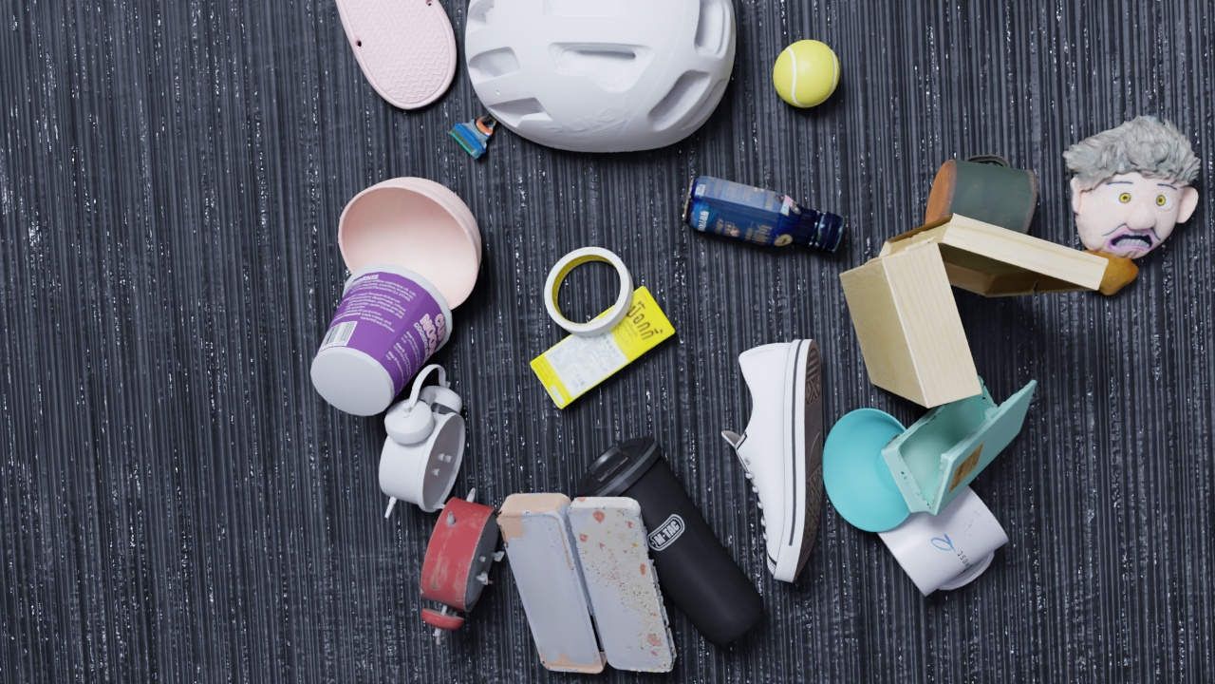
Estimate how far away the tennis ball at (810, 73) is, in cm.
87.9
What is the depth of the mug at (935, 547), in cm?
87.9
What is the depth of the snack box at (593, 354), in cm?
93.1
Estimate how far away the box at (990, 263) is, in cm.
78.5
